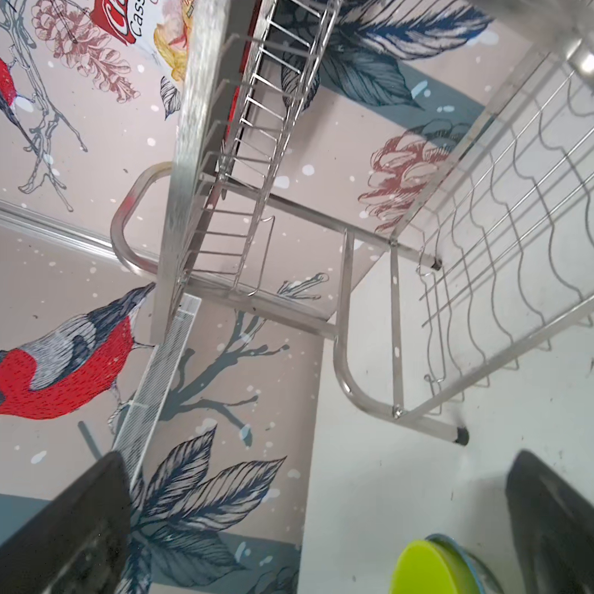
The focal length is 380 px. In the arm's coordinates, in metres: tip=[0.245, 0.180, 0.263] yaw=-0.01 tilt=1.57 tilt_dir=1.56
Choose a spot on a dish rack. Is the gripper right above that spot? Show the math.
Dish rack: at (577, 191)
Going straight down, the gripper lands: right of the picture
Gap right in the picture: about 0.075 m (measured parallel to the ground, though from here the point appears left of the landing spot)
Gap up in the picture: about 0.290 m
Picture right, in the arm's axes = (cos(yaw), sin(yaw)) = (cos(-0.01), sin(-0.01)) = (1.000, -0.010)
Picture up, in the arm's axes = (-sin(yaw), cos(yaw)) = (0.010, 1.000)
Move = gap right * picture right + gap up * picture up = 0.075 * (1.000, -0.010) + 0.290 * (0.010, 1.000) = (0.078, 0.289) m
New position = tip + move = (0.245, 0.180) + (0.078, 0.289) = (0.323, 0.469) m
Length of the move = sqrt(0.078^2 + 0.289^2) = 0.299 m
Lined up (within 0.02 m)? 0.299 >= 0.02, so no
